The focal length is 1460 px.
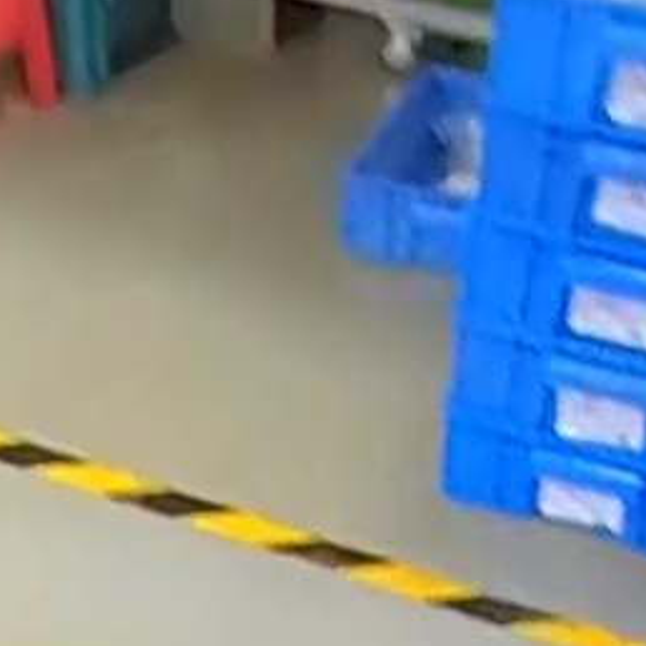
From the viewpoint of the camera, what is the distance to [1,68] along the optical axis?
208.6 centimetres

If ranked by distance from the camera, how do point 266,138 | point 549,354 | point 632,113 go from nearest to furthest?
1. point 632,113
2. point 549,354
3. point 266,138

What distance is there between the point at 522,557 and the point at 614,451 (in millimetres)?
141

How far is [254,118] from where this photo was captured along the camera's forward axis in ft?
7.399

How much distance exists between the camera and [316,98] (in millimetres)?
2204

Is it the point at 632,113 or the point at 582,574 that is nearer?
the point at 632,113

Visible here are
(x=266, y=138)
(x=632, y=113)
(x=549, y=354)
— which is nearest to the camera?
(x=632, y=113)

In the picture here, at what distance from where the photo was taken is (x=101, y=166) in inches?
86.78

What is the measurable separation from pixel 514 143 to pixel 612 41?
5.06 inches

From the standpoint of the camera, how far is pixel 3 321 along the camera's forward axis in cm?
235.9

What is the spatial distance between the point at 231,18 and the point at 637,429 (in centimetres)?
121.3

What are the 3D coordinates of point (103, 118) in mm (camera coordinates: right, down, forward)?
(-312, -290, 2153)

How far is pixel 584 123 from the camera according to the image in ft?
3.671

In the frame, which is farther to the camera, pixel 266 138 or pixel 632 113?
pixel 266 138

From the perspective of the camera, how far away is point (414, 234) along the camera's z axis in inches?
64.48

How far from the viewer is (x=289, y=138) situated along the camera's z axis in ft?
7.314

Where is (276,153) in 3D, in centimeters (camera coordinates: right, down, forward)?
(-6.8, -25.3, 224.1)

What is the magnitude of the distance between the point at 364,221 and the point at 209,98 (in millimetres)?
677

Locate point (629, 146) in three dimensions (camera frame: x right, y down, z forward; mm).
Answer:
(238, -136, 1132)

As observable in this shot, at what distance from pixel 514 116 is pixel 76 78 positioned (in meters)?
1.059

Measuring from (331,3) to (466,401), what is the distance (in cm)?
100.0

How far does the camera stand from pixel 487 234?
1.251 meters
